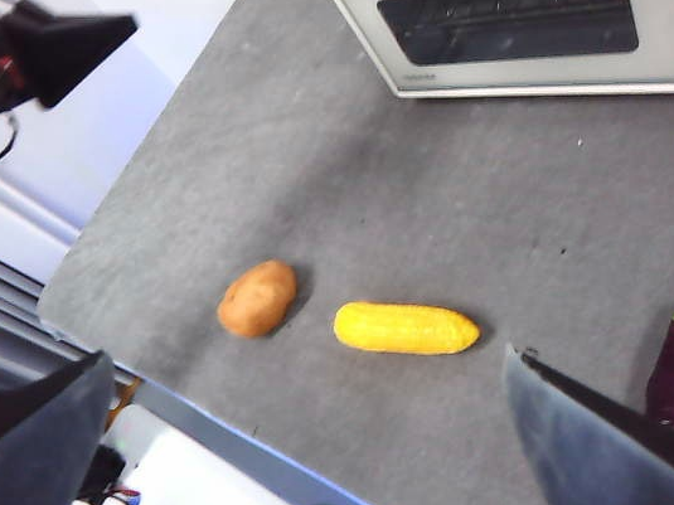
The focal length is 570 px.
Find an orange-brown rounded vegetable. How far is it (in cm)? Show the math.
Pixel: (257, 299)
Edges: (228, 330), (291, 268)
Size in the image = sqrt((291 - 228)^2 + (330 - 268)^2) = 88 px
Actual size ≈ 9.1 cm
Distance from the camera = focal length * actual size / size in the image = 570 * 9.1 / 88 = 58.9 cm
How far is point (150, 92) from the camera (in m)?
1.645
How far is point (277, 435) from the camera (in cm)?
53.8
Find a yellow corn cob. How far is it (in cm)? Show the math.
Pixel: (377, 328)
Edges: (334, 324), (478, 333)
Size in the image = sqrt((478 - 334)^2 + (333 - 324)^2) = 144 px
Actual size ≈ 12.8 cm
Distance from the camera = focal length * actual size / size in the image = 570 * 12.8 / 144 = 50.7 cm
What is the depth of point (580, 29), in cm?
45.8
